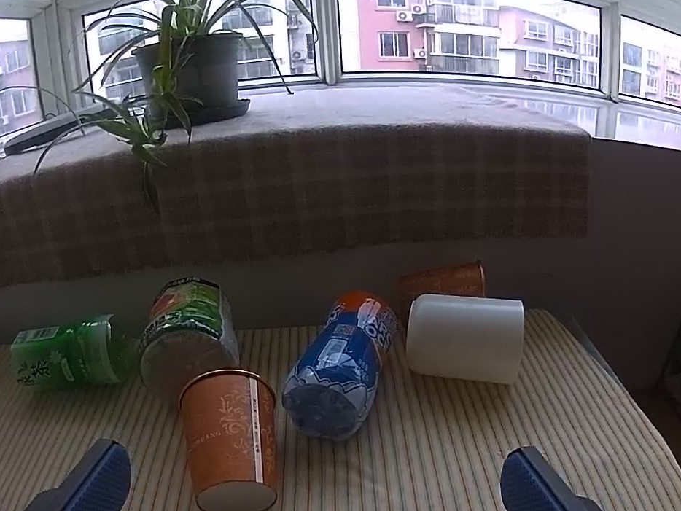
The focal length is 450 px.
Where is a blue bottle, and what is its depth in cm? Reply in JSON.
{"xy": [342, 371], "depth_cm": 31.5}
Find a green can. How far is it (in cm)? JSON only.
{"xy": [192, 337], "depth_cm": 33.8}
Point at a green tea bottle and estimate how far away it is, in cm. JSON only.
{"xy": [67, 364], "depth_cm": 36.9}
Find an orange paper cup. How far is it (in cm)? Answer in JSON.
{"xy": [231, 440], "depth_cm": 26.9}
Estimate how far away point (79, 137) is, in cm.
59.5
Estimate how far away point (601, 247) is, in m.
0.488
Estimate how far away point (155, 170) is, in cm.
42.1
